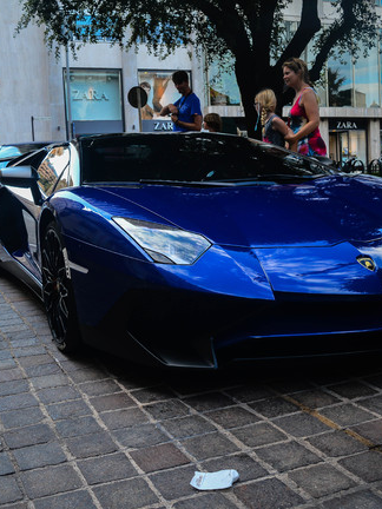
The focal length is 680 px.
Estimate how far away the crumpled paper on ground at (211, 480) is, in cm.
224.8
